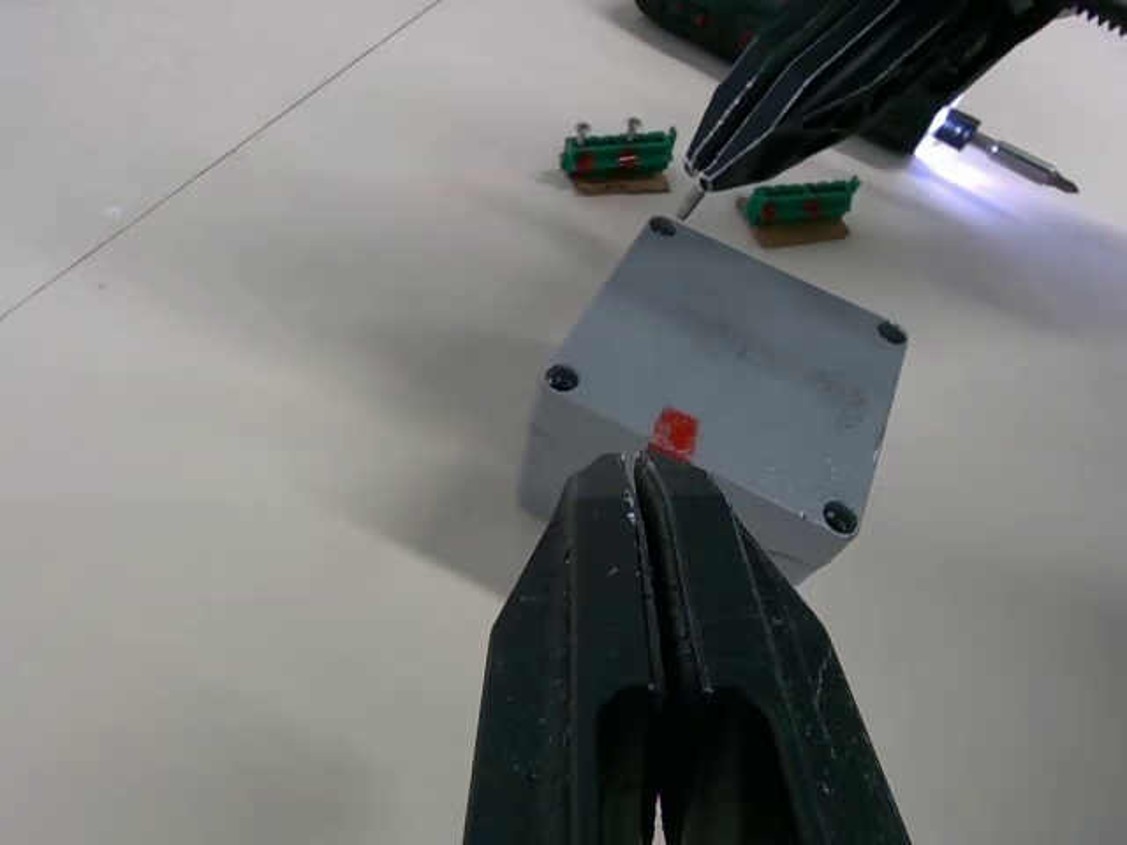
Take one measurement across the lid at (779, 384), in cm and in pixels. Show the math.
Physical size ≈ 7.7 cm
Opposite edges: (589, 308), (885, 426)
Apparent size = sqrt((885 - 589)^2 + (426 - 308)^2) = 319 px
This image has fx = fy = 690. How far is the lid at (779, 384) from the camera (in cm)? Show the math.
Distance = focal length * physical size / apparent size = 690 * 7.7 / 319 = 16.7 cm
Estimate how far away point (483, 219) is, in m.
0.26
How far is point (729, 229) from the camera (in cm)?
28.5
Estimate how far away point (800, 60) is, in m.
0.15
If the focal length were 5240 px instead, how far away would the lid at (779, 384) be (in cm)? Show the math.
Distance = focal length * physical size / apparent size = 5240 * 7.7 / 319 = 126.5 cm
